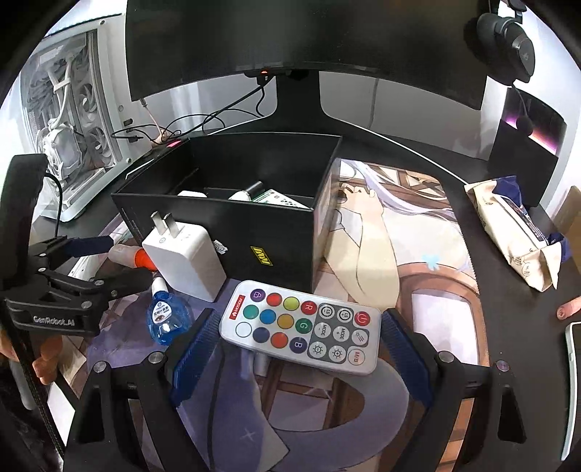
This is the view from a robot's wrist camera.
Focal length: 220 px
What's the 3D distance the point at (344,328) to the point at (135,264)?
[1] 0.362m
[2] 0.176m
[2]
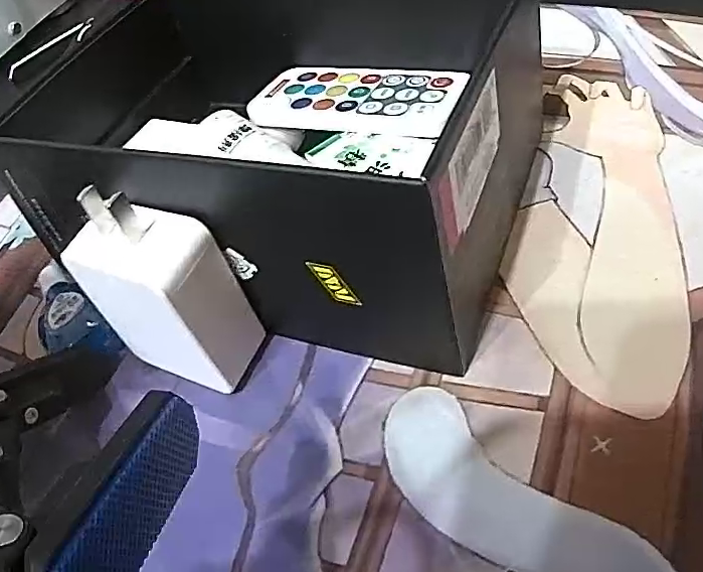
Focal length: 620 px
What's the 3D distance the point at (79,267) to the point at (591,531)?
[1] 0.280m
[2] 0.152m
[2]
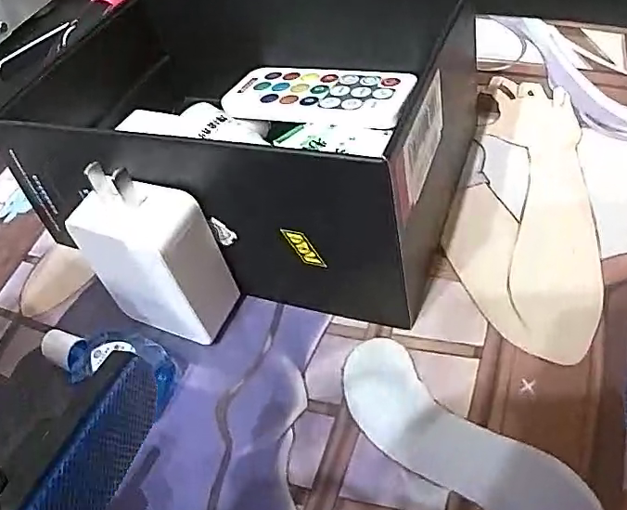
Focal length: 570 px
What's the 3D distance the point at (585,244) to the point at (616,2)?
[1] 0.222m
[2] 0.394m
[1]
